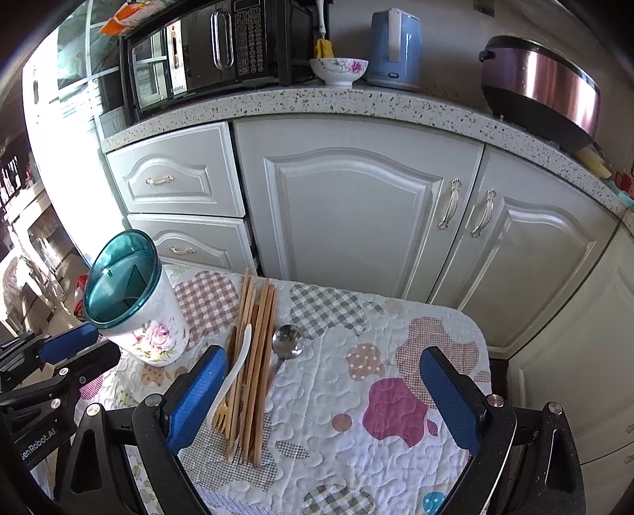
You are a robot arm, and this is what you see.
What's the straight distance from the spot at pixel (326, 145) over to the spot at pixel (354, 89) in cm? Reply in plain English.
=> The actual distance between the spot at pixel (326, 145) and the spot at pixel (354, 89) is close to 11.4 cm.
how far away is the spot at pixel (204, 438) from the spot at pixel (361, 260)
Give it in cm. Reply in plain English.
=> The distance of the spot at pixel (361, 260) from the spot at pixel (204, 438) is about 45.6 cm.
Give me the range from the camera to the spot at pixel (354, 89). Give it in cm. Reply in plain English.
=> The picture puts the spot at pixel (354, 89) at a depth of 27.0 cm.
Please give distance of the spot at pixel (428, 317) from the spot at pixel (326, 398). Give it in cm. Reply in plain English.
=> distance from the spot at pixel (428, 317) to the spot at pixel (326, 398) is roughly 17.9 cm
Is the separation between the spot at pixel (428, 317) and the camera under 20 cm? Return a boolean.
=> False
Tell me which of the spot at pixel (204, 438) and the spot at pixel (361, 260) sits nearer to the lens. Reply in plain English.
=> Between the spot at pixel (204, 438) and the spot at pixel (361, 260), the one that comes first in depth is the spot at pixel (204, 438).
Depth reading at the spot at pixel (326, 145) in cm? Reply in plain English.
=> The camera is separated from the spot at pixel (326, 145) by 36.5 cm.
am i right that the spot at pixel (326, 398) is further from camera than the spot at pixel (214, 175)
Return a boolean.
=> False
